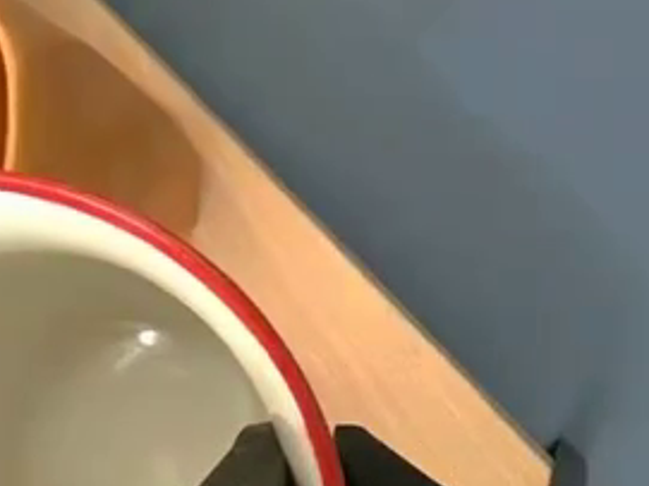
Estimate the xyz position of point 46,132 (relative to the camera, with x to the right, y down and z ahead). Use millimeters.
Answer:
(-60, -24, 164)

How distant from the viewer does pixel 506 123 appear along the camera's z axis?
26.8 cm

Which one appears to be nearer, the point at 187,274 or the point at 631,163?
the point at 187,274

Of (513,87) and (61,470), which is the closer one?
(61,470)

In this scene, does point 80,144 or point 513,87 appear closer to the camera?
point 80,144

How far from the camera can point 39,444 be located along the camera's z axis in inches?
5.16

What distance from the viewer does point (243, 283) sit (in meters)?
0.243

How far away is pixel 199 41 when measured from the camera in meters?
0.308

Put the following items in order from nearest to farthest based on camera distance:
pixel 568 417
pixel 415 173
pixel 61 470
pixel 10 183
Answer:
1. pixel 10 183
2. pixel 61 470
3. pixel 568 417
4. pixel 415 173

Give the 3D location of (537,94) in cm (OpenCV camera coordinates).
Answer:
(6.7, -4.7, 26.6)

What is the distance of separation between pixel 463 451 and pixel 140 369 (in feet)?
0.380

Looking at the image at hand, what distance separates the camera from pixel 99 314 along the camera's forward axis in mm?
125

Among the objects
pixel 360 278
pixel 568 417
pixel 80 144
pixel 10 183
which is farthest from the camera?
pixel 568 417

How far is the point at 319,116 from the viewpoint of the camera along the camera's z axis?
0.950 ft

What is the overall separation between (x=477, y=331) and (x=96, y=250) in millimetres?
192

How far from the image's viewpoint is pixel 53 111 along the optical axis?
0.168 metres

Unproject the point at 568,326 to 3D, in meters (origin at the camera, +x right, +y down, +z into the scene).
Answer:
(0.077, 0.027, 0.256)

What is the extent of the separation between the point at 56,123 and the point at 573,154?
0.165 metres

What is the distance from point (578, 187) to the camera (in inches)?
10.19

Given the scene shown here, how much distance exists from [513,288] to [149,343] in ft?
0.522

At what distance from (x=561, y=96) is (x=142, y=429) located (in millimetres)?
186

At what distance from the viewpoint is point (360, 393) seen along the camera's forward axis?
227 millimetres

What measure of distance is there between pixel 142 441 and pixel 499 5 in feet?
0.657
